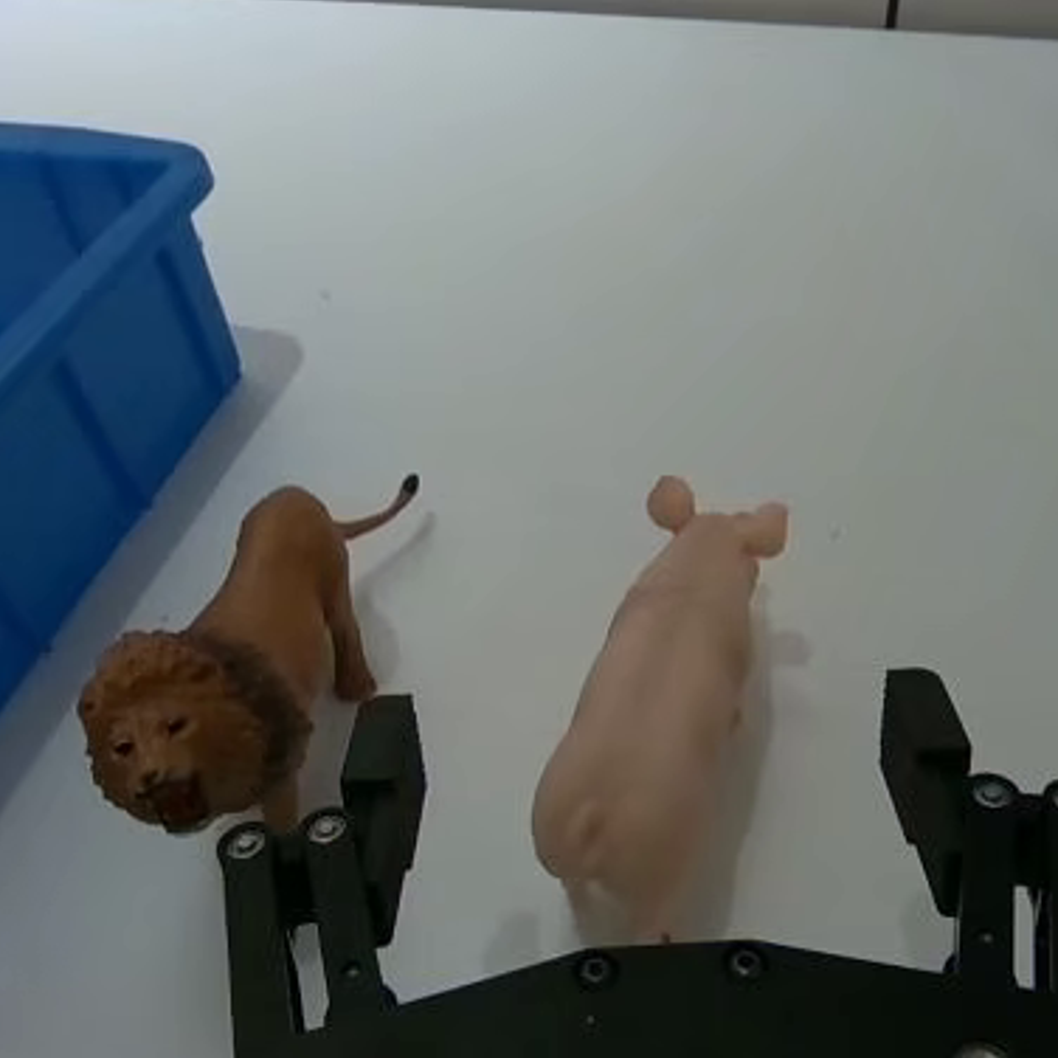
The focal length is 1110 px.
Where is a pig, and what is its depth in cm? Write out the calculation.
Position in the image: (668, 668)
Opposite edges: (588, 674), (735, 731)
Size in the image = √((735 − 588)² + (731 − 674)²) = 158 px
Physical size ≈ 3.0 cm
Distance from the camera = focal length × physical size ÷ size in the image = 1110 × 3.0 ÷ 158 = 21.1 cm
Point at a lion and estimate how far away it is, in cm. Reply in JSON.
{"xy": [246, 662], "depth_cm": 19.2}
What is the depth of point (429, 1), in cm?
52.3
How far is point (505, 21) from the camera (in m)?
0.50
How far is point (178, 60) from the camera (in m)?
0.49
